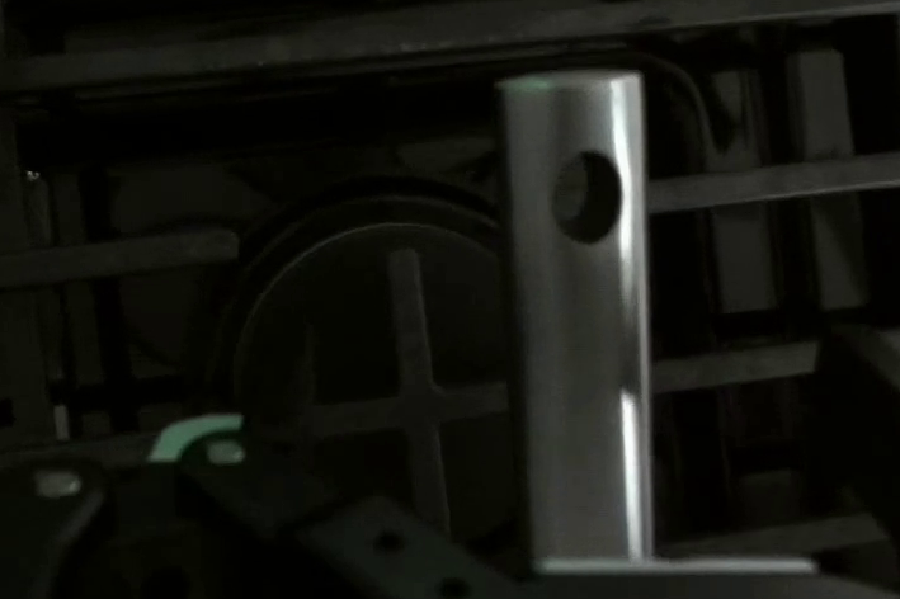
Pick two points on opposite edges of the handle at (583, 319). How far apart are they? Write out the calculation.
Physical size ≈ 2.2 cm
Opposite edges: (517, 324), (648, 315)
Apparent size = √((648 − 517)² + (324 − 315)²) = 131 px
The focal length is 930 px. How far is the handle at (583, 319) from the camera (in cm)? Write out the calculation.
Distance from the camera = focal length × physical size ÷ apparent size = 930 × 2.2 ÷ 131 = 15.6 cm
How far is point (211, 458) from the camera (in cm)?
11.3
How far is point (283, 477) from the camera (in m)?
0.110
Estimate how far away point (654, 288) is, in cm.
32.3
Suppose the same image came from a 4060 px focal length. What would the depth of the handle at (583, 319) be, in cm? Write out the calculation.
Distance from the camera = focal length × physical size ÷ apparent size = 4060 × 2.2 ÷ 131 = 68.2 cm
